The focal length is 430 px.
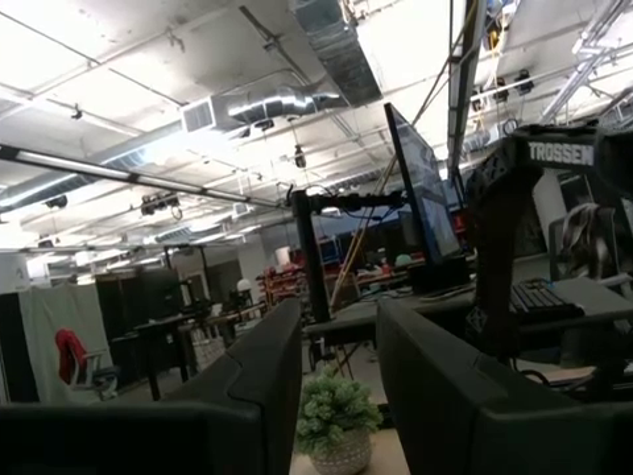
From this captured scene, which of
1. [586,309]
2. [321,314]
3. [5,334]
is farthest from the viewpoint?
[5,334]

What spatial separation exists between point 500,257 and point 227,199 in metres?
4.914

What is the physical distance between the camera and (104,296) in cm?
426.5

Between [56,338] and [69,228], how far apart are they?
73.64 inches

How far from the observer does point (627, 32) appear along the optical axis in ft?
12.788

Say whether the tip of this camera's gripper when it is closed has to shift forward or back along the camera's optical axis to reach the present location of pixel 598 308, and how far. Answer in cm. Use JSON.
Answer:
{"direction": "forward", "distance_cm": 91.0}

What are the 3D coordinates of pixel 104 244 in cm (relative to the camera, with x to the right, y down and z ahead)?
(-262.2, 9.0, 516.3)

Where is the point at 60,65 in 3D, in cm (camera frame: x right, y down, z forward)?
(-177.1, -118.7, 286.4)

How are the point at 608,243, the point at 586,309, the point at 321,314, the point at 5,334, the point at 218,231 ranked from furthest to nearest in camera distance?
the point at 218,231 → the point at 5,334 → the point at 608,243 → the point at 321,314 → the point at 586,309

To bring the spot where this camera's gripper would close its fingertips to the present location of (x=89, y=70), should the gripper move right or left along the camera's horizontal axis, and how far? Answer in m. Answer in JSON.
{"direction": "left", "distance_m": 1.636}

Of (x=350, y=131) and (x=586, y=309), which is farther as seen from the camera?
(x=350, y=131)

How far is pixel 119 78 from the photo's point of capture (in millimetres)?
3170

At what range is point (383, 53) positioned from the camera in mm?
3601

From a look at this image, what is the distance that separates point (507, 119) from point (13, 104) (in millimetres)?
4879

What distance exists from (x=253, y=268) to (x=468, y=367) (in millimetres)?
5198

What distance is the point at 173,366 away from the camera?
4294 millimetres

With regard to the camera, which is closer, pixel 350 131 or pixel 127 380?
pixel 127 380

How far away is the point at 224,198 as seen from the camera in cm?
528.8

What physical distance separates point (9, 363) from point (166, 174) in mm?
2496

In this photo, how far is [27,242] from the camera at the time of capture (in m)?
4.710

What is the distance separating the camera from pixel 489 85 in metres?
4.556

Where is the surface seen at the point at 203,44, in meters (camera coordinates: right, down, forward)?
(-0.830, -1.415, 3.099)

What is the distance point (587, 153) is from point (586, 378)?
46.4 cm

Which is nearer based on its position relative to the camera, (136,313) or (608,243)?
(608,243)

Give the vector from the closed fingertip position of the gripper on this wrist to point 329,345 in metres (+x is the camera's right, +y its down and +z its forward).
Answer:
(0.028, 0.288, 1.116)

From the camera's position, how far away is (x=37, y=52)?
270.0cm

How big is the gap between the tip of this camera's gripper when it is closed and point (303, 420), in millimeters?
574
